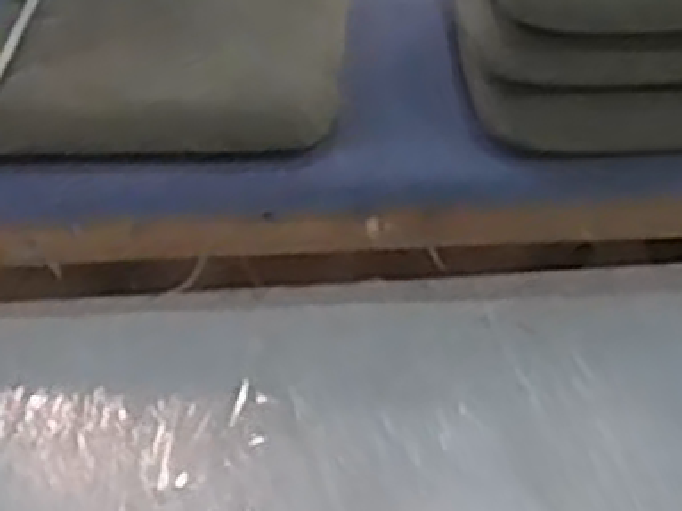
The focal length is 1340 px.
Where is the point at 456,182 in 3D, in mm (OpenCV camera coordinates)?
(126, -79, 1463)

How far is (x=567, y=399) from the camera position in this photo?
1.30 m

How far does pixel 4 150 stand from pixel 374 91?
42.5 centimetres

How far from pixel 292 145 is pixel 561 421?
16.30 inches

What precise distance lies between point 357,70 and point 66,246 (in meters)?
0.40

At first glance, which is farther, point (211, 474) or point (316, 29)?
point (316, 29)

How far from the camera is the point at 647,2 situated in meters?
1.30

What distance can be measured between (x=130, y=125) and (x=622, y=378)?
1.897 ft

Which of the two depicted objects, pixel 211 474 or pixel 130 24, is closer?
pixel 211 474

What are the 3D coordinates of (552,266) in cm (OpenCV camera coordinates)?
(23.5, 1.2, 148.8)

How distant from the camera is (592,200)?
1461 mm

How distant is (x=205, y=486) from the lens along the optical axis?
1.22 m

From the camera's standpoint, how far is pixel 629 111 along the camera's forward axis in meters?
1.42

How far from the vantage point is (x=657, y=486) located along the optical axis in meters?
1.21

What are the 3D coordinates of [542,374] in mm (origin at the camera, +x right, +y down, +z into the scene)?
(200, 119, 1330)

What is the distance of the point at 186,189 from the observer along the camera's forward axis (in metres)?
1.46

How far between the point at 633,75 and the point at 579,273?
22.6 centimetres

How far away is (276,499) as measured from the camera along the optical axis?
120.5 cm

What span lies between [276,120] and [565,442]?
1.505 ft

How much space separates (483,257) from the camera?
148.4 cm
